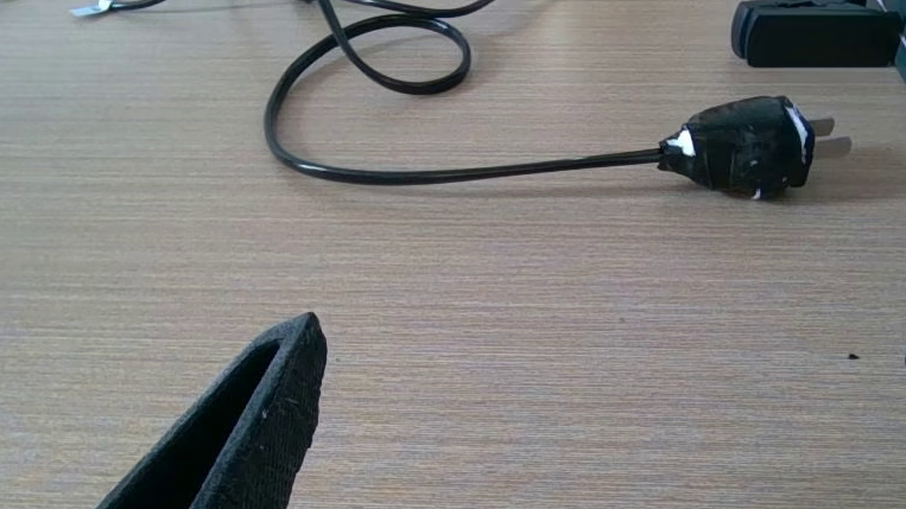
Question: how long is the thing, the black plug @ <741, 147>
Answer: around 2.3 inches

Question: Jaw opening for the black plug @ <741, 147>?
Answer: around 1.2 inches

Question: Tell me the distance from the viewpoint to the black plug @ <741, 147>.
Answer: around 8.8 inches

